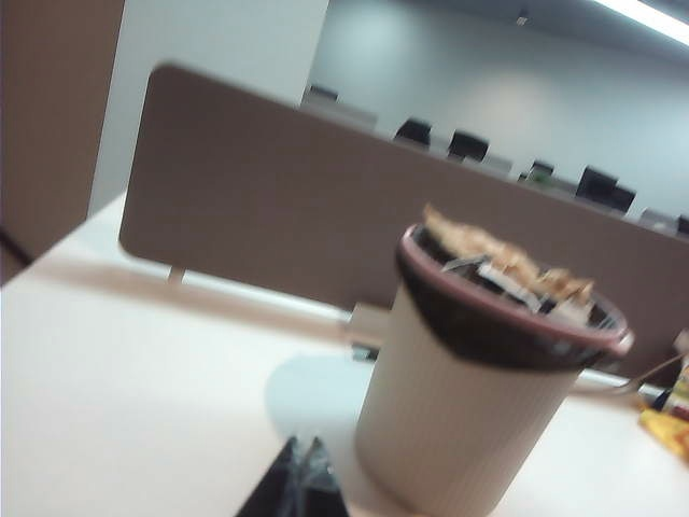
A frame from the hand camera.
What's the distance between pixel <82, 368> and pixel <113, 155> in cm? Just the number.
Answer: 148
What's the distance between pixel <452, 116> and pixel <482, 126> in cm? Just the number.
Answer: 33
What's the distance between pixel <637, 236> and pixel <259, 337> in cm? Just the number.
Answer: 74
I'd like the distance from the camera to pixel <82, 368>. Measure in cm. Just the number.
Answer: 58
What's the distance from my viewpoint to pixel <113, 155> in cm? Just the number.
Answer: 184
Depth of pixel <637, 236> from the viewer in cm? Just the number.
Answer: 95
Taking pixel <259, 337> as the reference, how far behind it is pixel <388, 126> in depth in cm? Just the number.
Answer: 455
